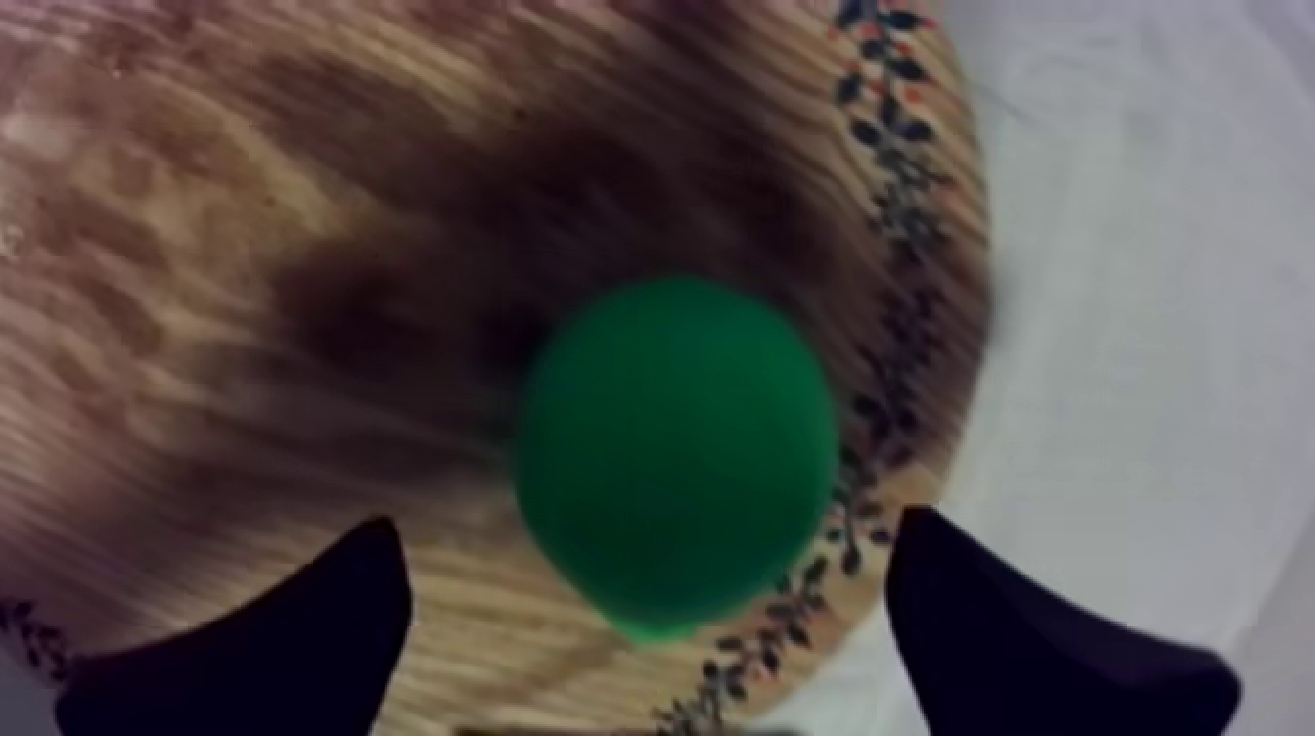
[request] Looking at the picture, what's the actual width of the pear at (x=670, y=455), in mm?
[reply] 59 millimeters
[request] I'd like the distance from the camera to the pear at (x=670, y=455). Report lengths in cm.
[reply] 12.2 centimeters
